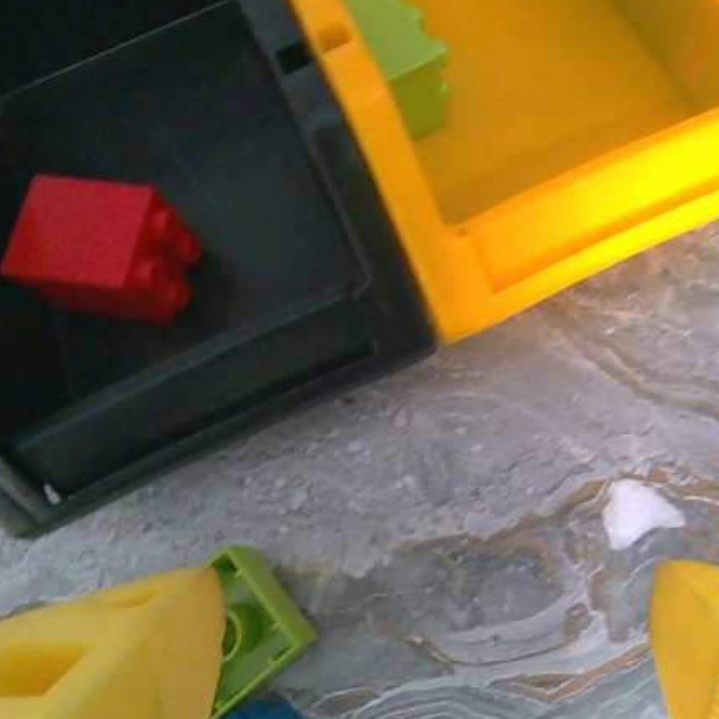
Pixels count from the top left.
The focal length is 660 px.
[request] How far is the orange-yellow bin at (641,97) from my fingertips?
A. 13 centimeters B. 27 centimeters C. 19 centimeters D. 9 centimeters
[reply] C
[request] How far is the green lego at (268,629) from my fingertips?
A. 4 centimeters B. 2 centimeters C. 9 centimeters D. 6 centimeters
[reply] C
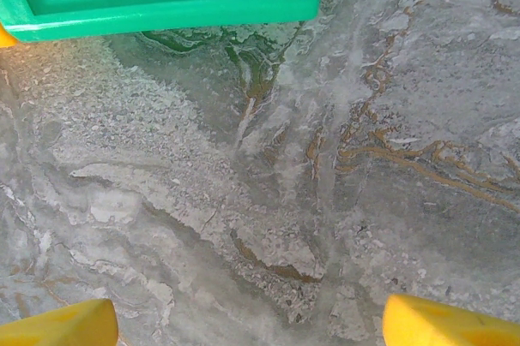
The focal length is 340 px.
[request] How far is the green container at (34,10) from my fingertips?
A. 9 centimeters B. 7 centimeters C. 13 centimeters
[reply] C
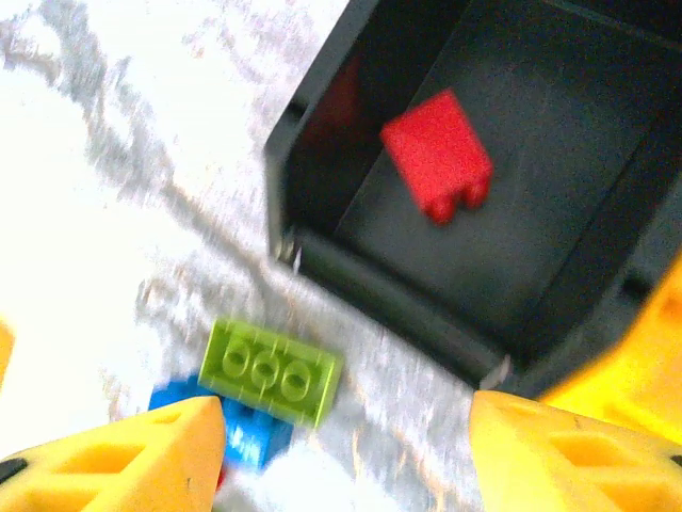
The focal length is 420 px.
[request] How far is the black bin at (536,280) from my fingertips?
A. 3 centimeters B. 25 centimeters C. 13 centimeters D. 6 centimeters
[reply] C
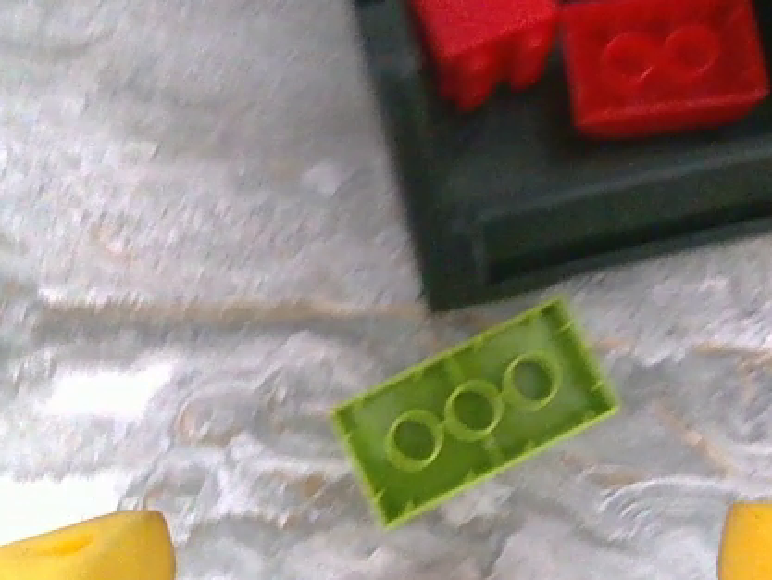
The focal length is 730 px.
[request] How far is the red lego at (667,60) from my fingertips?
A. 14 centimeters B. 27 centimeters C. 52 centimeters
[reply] A
